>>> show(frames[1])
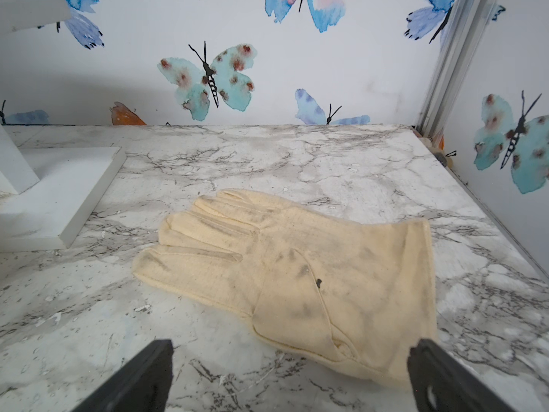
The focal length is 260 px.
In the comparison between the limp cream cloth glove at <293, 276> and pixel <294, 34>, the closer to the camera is the limp cream cloth glove at <293, 276>.
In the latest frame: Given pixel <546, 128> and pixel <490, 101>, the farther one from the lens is pixel <490, 101>.
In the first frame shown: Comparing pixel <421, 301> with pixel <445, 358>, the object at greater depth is pixel <421, 301>.
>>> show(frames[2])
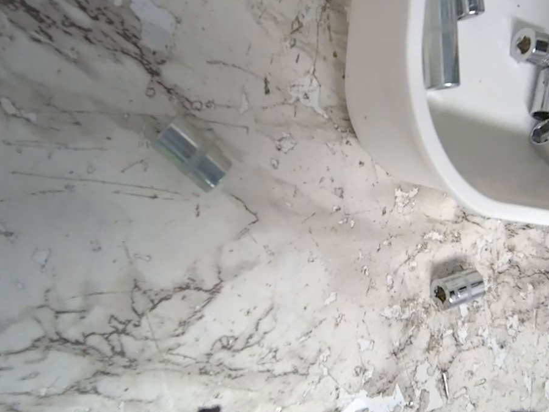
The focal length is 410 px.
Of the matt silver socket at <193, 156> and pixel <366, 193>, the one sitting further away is pixel <366, 193>.
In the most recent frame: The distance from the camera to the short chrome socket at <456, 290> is 20.2cm.
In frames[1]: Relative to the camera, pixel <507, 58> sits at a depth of 32.3cm.
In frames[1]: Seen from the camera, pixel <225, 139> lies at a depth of 39.9cm.
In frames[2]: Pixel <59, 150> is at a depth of 15.0cm.
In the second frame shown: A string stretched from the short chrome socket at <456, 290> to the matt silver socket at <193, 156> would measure 14.4cm.
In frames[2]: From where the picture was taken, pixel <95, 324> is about 15.9cm away.
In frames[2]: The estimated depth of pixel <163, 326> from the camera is 16.6cm.
